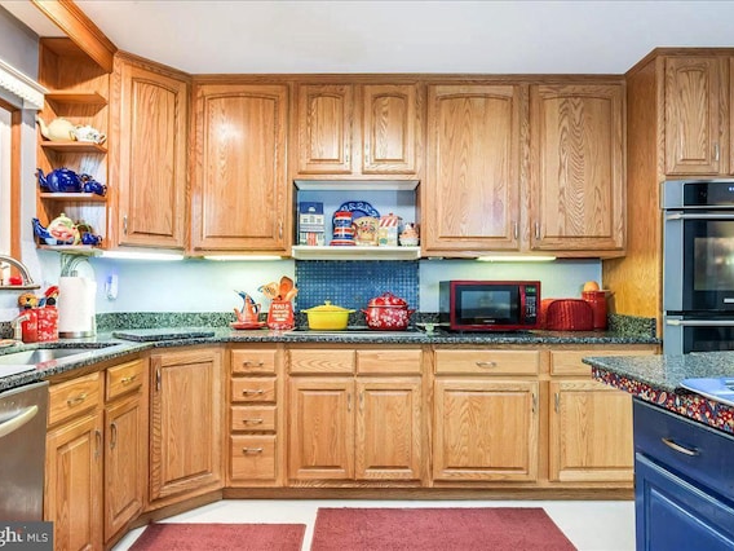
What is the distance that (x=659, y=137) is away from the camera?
274 centimetres

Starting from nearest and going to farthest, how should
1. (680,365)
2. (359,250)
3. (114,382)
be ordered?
(680,365), (114,382), (359,250)

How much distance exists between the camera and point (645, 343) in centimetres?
272

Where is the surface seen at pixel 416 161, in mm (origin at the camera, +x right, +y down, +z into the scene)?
(277, -635, 3027)

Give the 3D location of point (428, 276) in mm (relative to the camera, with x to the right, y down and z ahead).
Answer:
(380, 4, 3364)

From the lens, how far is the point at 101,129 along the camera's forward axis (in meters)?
2.75

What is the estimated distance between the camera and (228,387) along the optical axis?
2.79m

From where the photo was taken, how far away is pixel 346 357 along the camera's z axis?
2772 mm

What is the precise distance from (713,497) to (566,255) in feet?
6.60

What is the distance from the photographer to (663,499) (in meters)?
1.33

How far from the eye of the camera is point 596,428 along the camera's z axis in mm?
2742

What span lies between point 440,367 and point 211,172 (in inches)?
64.1

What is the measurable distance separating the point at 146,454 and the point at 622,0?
286 centimetres

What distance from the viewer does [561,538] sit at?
237 centimetres

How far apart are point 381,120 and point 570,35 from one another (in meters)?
1.04

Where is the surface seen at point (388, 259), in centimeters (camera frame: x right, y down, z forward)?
(13, -10, 329)

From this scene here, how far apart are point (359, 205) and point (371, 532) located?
5.86 ft

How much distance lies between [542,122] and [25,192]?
8.71 feet

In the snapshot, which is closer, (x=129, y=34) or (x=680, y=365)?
(x=680, y=365)

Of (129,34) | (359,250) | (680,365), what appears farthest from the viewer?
(359,250)

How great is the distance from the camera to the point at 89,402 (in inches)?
78.2

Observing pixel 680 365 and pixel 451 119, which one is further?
pixel 451 119
